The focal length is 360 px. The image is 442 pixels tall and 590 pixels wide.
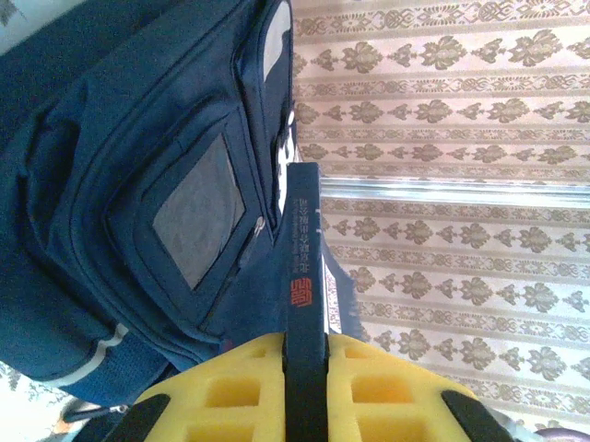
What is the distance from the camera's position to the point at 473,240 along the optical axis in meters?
0.895

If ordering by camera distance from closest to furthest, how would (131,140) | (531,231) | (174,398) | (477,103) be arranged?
(174,398)
(131,140)
(477,103)
(531,231)

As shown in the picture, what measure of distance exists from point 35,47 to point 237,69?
110 millimetres

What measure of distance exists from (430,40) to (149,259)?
57.8 cm

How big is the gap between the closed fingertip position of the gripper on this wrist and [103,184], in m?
0.120

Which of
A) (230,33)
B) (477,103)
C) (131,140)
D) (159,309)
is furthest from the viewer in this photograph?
(477,103)

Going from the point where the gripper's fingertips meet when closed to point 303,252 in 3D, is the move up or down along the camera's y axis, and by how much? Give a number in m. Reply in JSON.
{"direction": "up", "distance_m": 0.027}

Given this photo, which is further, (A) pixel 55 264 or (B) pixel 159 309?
(B) pixel 159 309

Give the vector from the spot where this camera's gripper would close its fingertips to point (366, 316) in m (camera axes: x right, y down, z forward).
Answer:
(0.164, 0.196, 0.778)

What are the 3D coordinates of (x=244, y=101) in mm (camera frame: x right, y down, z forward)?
(-37, -82, 246)

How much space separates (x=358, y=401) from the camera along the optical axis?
0.215ft

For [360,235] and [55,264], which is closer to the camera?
[55,264]

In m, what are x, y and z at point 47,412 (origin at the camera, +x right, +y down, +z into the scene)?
(-0.181, 0.138, 0.256)

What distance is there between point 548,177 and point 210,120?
91.4 cm

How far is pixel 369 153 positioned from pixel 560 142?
1.300 feet

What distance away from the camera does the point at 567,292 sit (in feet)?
2.629

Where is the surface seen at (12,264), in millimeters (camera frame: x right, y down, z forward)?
(-130, 20, 161)

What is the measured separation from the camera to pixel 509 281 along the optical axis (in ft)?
2.746

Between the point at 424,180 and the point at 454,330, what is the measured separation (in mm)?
383

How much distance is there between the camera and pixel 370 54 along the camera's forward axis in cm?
61.9

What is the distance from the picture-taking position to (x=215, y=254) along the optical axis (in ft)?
0.828

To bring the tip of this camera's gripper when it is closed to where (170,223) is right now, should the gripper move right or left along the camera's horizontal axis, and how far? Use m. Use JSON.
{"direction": "left", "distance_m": 0.071}

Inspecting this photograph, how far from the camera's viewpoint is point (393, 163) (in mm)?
903

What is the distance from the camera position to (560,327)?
2.548 ft

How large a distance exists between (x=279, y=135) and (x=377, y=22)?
358 mm

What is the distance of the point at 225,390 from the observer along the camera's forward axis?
7.2 cm

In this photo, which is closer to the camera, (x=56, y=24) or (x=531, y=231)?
(x=56, y=24)
